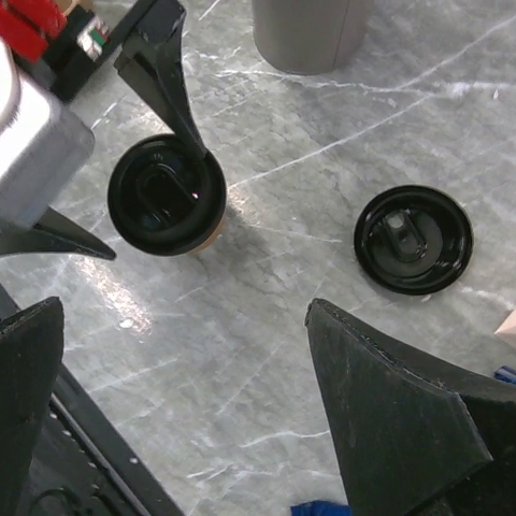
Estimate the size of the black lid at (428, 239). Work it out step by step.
Physical size ≈ 8.9 cm
Edge pixels: (355, 239), (472, 239)
Size in the image = 472 - 355 = 117 px
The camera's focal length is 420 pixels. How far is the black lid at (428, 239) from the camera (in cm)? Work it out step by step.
Distance = focal length * physical size / size in the image = 420 * 8.9 / 117 = 31.9 cm
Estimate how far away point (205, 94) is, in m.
0.413
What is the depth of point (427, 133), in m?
0.369
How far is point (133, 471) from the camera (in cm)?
38.1
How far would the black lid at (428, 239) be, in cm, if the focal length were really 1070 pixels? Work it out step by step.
Distance = focal length * physical size / size in the image = 1070 * 8.9 / 117 = 81.4 cm
